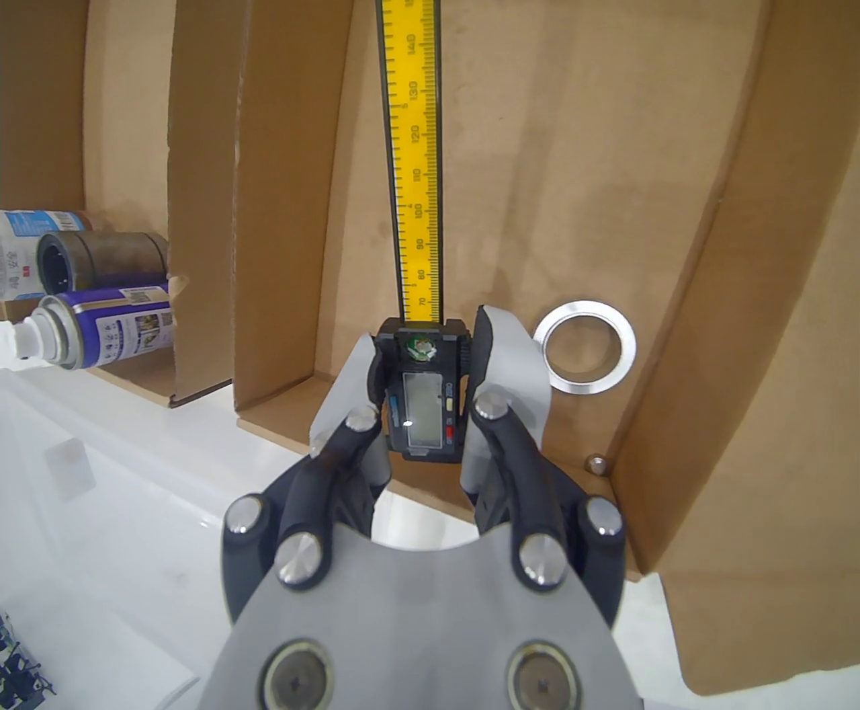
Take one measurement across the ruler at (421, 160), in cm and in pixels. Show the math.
Physical size ≈ 1.6 cm
Edges: (388, 162), (440, 160)
Size in the image = √((440 - 388)² + (162 - 160)²) = 52 px
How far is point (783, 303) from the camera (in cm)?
9.6
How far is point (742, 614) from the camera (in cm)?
12.2
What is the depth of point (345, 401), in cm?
9.6
